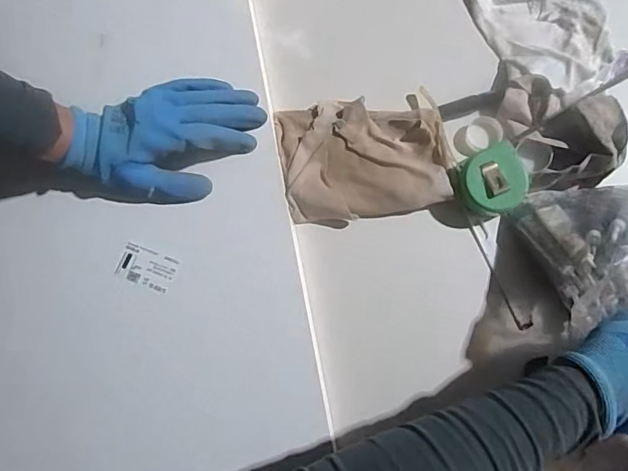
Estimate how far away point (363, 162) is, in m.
0.470
